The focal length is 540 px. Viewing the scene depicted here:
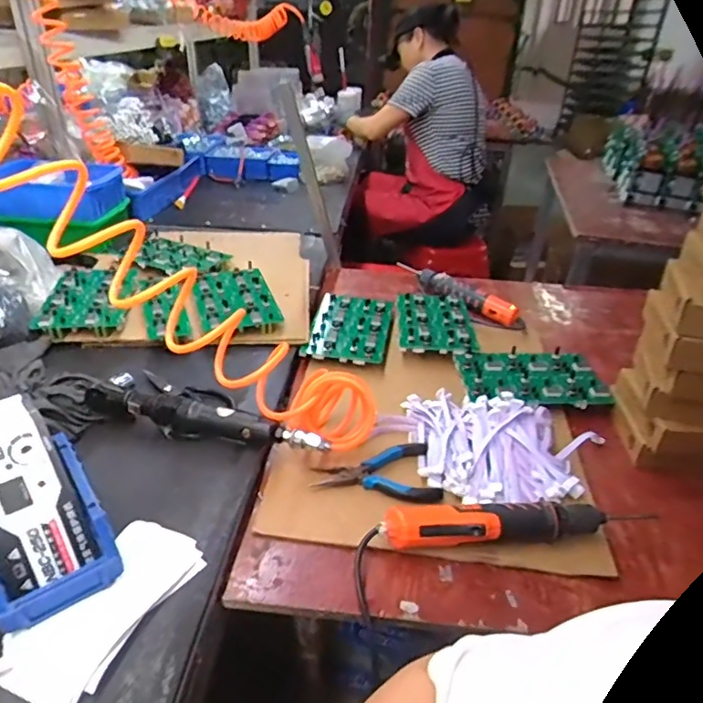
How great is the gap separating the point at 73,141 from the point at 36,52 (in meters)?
0.193

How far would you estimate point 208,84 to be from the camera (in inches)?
102.70

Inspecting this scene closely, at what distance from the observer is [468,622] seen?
0.522 m

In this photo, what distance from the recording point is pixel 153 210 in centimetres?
139.7

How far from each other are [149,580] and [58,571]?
7.8cm

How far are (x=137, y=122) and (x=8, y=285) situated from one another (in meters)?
0.859

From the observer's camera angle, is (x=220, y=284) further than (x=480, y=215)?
No

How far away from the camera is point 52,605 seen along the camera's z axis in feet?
1.486

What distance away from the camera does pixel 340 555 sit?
1.870 ft

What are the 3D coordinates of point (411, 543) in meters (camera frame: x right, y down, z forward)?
(0.062, 0.198, 0.553)

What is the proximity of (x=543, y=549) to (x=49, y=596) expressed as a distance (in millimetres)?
480

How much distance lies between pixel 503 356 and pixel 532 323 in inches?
8.13

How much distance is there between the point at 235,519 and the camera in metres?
0.572

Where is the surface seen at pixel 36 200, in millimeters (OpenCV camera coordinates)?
(-677, -325, 1157)

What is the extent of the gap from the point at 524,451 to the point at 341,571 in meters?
0.280

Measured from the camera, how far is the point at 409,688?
348 mm

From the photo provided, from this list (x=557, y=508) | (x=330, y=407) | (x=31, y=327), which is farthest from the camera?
(x=31, y=327)

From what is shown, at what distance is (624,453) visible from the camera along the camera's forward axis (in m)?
0.753

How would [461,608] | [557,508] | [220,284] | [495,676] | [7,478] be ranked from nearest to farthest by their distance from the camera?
[495,676] < [7,478] < [461,608] < [557,508] < [220,284]

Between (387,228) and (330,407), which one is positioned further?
(387,228)

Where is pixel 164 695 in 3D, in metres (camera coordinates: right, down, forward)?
(-0.146, 0.269, 0.421)

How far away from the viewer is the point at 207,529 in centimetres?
55.4

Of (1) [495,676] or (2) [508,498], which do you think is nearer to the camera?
(1) [495,676]
